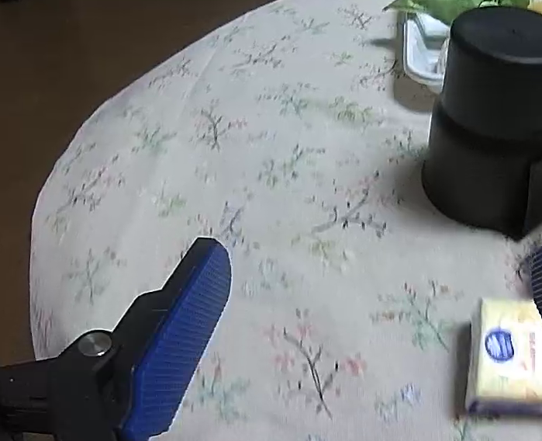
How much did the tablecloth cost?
The photo can't show what the tablecloth cost.
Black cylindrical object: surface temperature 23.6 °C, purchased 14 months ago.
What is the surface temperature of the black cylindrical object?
23.6 °C
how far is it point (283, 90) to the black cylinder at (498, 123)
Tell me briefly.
The distance of point (283, 90) from the black cylinder at (498, 123) is about 0.206 meters.
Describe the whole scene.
A table is covered with a pale cloth printed with small sprigs of flowers and leaves. A black cylindrical object, a small pale yellow packet and part of a white tray with something green are on the right side. Black gripper parts with blue ridged pads reach in from the edges of the photo.
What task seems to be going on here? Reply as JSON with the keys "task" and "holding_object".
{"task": "a gripper is positioned over a table, possibly to pick up or move an item on it", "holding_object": false}
